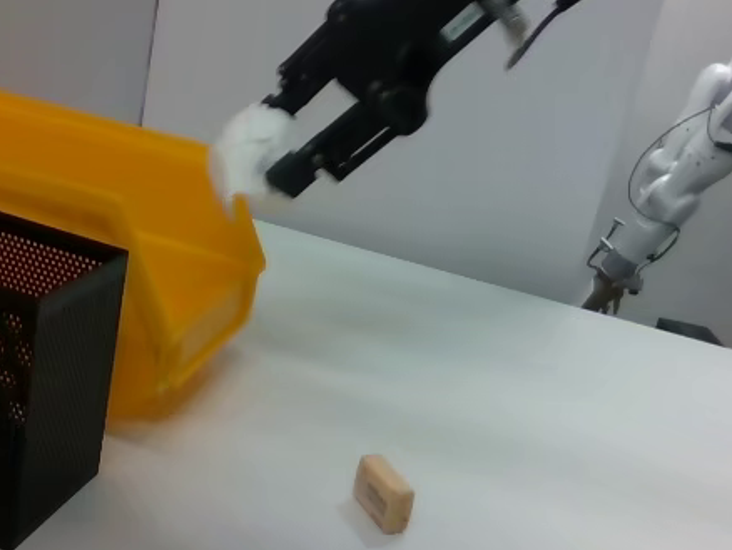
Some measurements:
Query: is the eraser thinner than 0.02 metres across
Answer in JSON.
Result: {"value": false}
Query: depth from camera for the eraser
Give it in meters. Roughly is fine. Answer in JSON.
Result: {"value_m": 0.46}
